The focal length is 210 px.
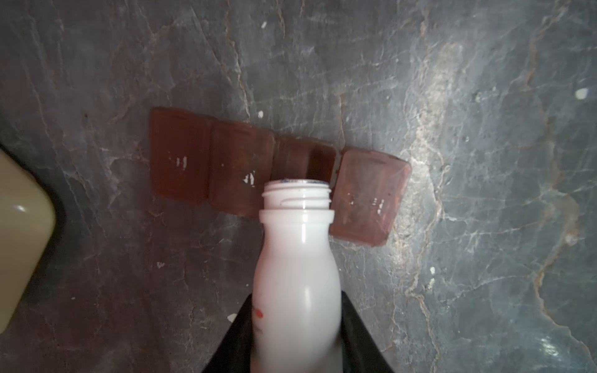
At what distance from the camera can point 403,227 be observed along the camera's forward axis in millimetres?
117

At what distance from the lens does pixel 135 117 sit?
0.387 feet

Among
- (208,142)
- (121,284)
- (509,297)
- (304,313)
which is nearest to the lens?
(304,313)

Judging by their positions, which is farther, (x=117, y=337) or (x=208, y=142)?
(x=117, y=337)

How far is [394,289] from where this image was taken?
126 mm

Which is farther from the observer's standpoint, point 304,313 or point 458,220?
point 458,220

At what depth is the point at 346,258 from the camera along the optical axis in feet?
0.410

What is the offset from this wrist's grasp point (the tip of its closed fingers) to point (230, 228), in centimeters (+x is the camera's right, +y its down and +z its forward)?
(-3.9, -2.6, 3.4)

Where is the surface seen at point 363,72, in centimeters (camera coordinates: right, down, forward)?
(3.2, -5.1, 10.2)

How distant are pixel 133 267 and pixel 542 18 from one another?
25.1cm

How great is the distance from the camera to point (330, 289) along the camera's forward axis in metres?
0.072

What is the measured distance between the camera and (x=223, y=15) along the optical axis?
0.102m

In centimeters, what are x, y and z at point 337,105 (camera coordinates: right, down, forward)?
(2.1, -3.8, 10.6)

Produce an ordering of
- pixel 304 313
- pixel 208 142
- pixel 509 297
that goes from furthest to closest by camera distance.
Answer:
1. pixel 509 297
2. pixel 208 142
3. pixel 304 313

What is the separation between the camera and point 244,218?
0.125m

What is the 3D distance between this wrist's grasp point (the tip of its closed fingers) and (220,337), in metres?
0.090

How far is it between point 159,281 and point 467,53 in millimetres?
212

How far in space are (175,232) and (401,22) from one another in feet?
0.529

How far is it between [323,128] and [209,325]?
5.72 inches

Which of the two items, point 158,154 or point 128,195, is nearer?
point 158,154

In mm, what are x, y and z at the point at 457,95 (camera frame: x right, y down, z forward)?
(77, -40, 100)

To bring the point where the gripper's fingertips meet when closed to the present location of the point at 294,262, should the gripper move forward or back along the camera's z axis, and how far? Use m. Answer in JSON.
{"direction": "back", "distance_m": 0.023}

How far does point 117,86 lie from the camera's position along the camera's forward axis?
0.115m

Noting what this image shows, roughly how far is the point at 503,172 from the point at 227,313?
17.8 centimetres

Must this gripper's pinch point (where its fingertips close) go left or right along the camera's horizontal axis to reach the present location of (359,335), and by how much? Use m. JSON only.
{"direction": "right", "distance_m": 0.022}

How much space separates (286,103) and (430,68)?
0.229 ft

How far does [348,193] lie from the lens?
0.093 m
